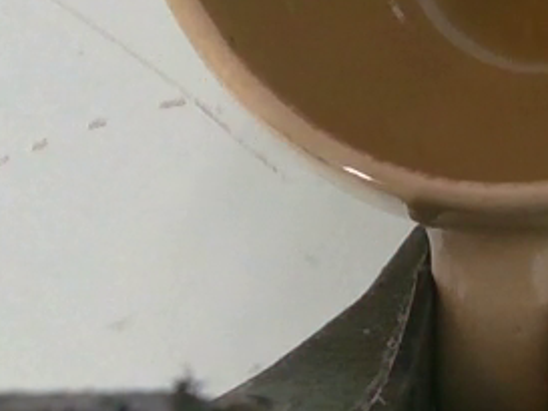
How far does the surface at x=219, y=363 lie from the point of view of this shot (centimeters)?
21.3 cm.

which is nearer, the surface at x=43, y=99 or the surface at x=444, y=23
The surface at x=444, y=23.

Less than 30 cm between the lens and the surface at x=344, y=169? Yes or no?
Yes.

